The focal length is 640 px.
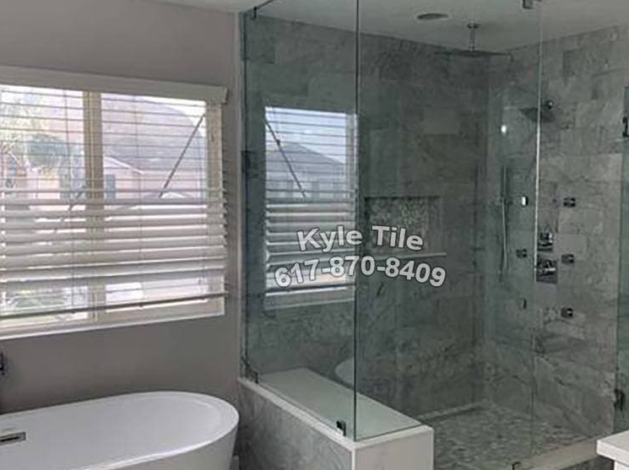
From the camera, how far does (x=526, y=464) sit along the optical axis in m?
3.31

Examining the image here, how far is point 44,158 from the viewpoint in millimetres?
3149

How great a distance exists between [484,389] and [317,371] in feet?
4.13

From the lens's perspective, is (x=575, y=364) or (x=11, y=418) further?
(x=575, y=364)

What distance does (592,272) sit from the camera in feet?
12.6

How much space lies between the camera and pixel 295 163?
11.6 feet

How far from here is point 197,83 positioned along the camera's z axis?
3.50 m

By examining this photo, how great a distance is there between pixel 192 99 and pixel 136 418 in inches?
66.2

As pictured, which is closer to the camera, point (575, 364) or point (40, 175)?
point (40, 175)

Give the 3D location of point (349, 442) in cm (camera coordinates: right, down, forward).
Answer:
(15, 89, 274)

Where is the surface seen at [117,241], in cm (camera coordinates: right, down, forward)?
(-101, 3, 336)

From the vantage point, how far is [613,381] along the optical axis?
3.73 m

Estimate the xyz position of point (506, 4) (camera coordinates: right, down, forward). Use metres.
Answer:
(1.00, -1.21, 3.25)

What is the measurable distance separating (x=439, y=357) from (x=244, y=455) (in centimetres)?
132

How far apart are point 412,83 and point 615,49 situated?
123 cm

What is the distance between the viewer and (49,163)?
10.4 ft

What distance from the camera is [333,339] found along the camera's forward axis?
3460mm

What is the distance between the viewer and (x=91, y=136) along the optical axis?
10.7 ft

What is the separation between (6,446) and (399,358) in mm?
2057

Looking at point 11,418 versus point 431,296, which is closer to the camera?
point 11,418

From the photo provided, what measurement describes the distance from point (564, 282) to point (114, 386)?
2.75 meters
